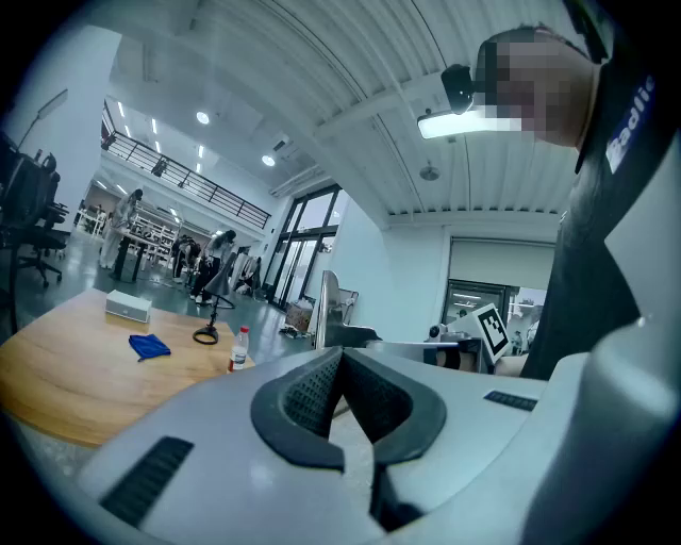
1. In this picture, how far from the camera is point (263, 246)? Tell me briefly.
The distance between the lens and point (263, 246) is 562.5 centimeters.
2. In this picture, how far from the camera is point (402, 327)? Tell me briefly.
The distance between the lens and point (402, 327) is 222.5 centimeters.
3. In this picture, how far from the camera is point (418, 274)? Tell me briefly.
The distance between the lens and point (418, 274) is 234.5 centimeters.
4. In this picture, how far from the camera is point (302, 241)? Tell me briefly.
The distance between the lens and point (302, 241) is 479.8 centimeters.
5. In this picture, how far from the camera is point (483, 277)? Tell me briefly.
The distance between the lens and point (483, 277) is 192.8 centimeters.
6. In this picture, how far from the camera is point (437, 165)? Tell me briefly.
The distance between the lens and point (437, 165) is 149.6 centimeters.
